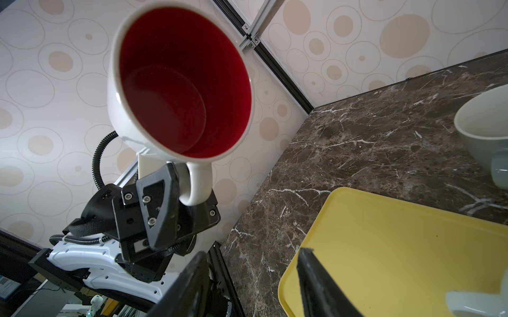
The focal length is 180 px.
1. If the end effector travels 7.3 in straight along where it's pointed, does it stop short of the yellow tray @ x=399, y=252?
no
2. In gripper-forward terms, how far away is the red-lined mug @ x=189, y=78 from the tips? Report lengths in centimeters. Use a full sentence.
The forward offset of the red-lined mug @ x=189, y=78 from the gripper's fingertips along the gripper's axis is 10.2 cm.
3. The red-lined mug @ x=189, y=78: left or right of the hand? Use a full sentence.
To grasp the red-lined mug @ x=189, y=78, the jaws have to slide left.
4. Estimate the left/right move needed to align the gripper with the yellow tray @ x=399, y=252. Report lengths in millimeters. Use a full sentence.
The lateral move that lines the hand up with the yellow tray @ x=399, y=252 is 226 mm to the right.
